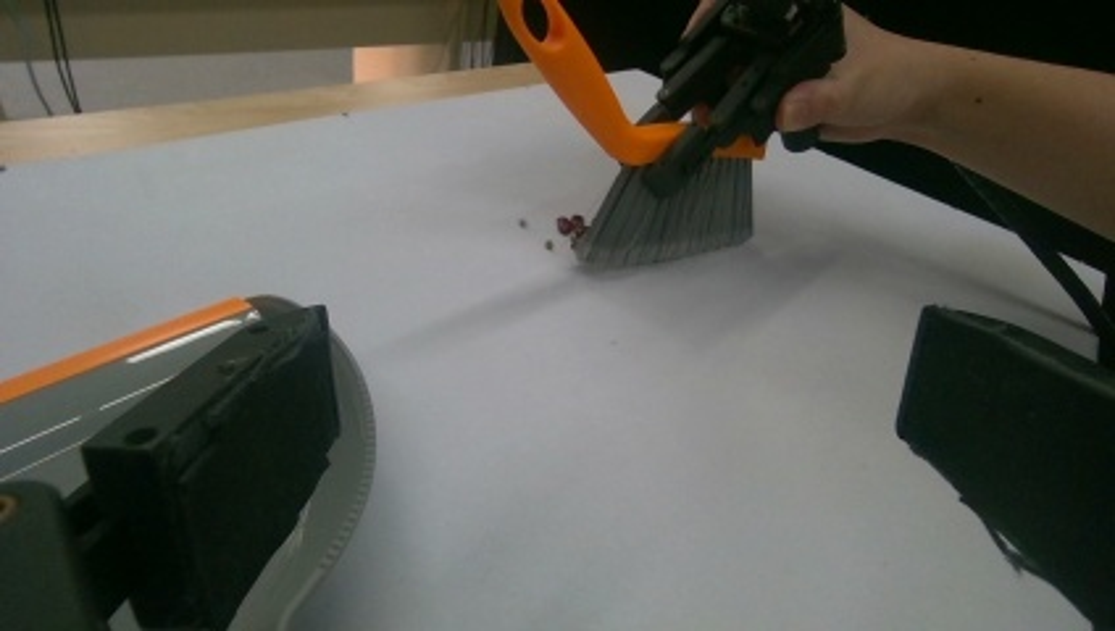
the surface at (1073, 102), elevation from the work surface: 13.3 centimeters
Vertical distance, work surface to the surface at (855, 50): 13.2 centimeters
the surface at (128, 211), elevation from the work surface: 0.0 centimeters
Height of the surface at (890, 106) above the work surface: 10.9 centimeters
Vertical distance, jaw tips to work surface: 11.2 centimeters
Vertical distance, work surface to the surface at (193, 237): 0.0 centimeters
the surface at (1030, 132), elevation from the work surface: 11.3 centimeters
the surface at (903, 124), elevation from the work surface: 9.9 centimeters
